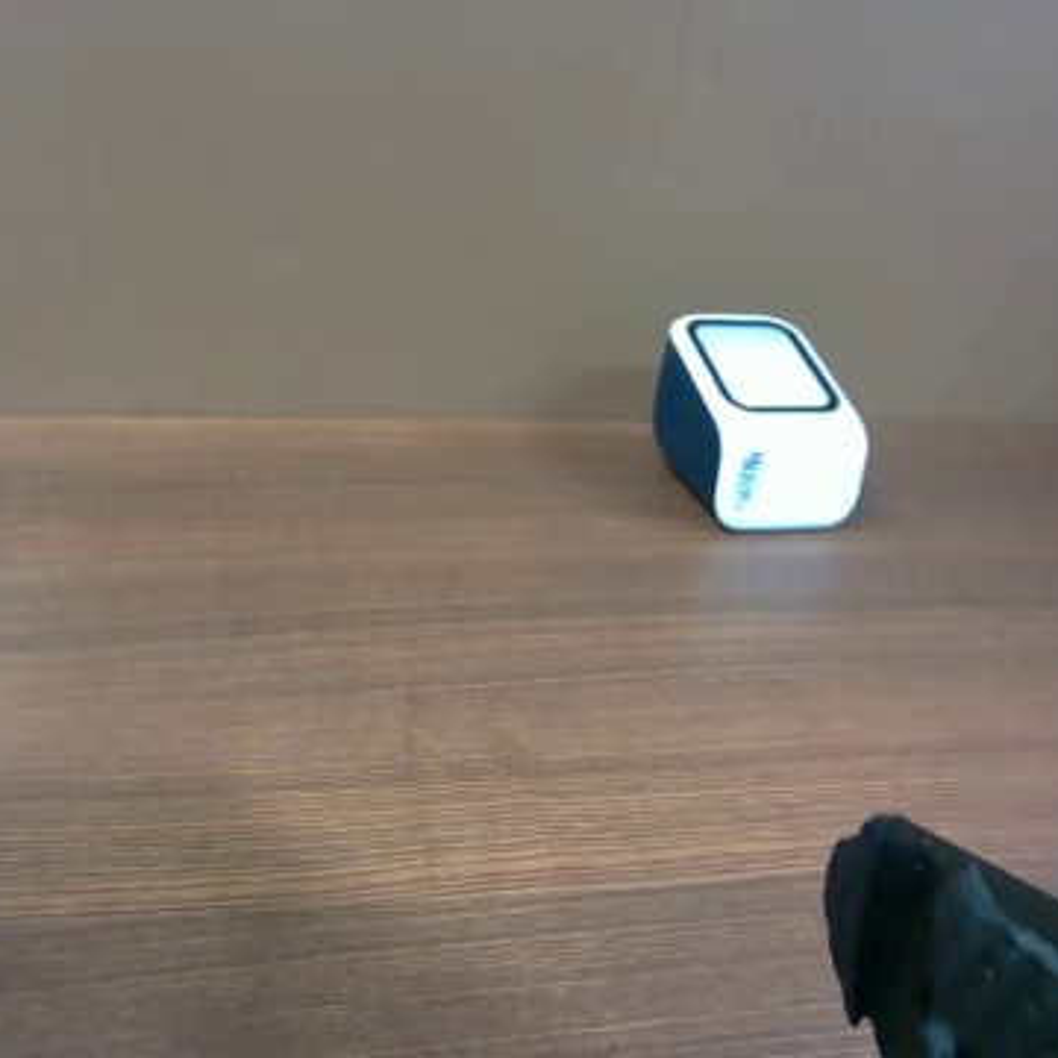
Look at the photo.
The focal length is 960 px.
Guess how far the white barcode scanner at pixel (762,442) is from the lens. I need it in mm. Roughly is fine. 509
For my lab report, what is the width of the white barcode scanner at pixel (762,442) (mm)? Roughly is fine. 117
